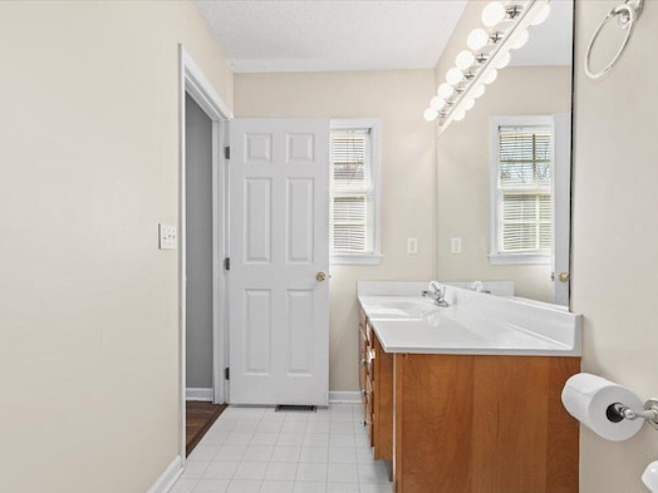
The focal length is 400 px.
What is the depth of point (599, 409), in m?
1.000
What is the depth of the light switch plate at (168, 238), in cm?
186.2
